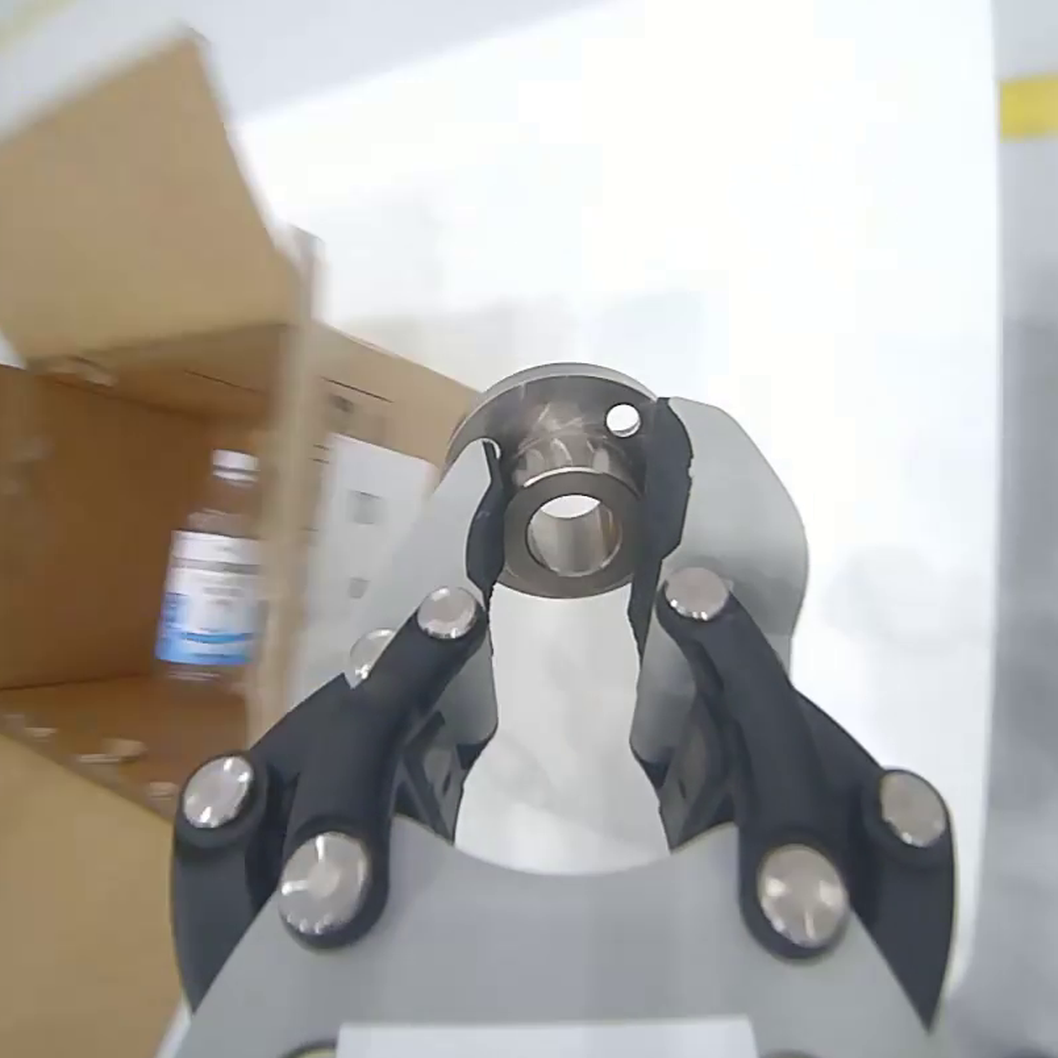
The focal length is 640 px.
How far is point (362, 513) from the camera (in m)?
0.301
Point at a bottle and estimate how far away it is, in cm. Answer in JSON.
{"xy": [208, 627], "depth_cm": 43.2}
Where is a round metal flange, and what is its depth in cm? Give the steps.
Position in the image: (565, 429)
Endpoints: (531, 594), (558, 365)
Apparent size = sqrt((558 - 531)^2 + (594 - 365)^2) = 231 px
Physical size: about 4.8 cm
Distance = focal length * physical size / apparent size = 640 * 4.8 / 231 = 13.3 cm
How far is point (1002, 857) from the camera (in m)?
0.744
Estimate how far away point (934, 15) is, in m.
0.333
